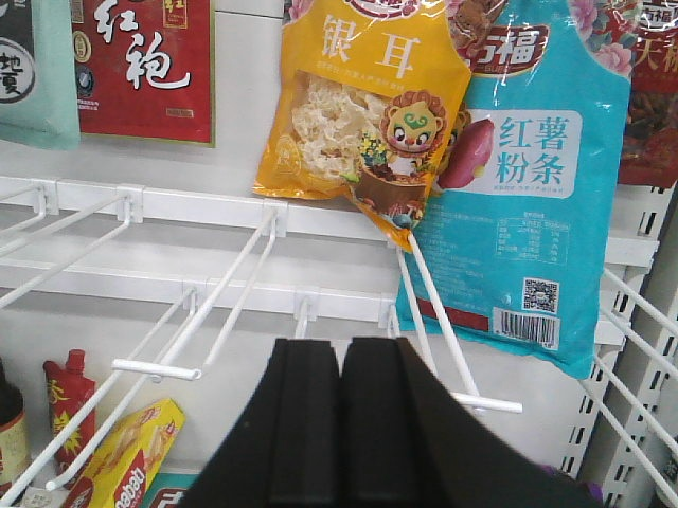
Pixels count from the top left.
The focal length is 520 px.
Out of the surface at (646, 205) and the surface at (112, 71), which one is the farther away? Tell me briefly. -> the surface at (646, 205)
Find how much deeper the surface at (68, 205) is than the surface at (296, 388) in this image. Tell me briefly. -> My estimate is 43.3 cm.
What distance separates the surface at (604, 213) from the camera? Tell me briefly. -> Approximately 41.4 cm.
